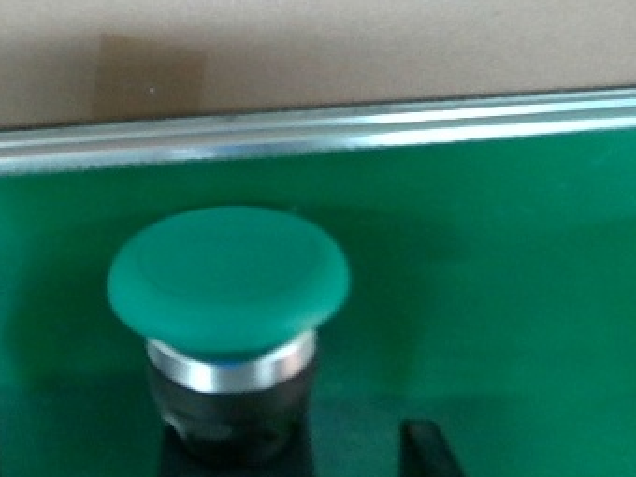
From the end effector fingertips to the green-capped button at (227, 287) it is 5 centimeters.
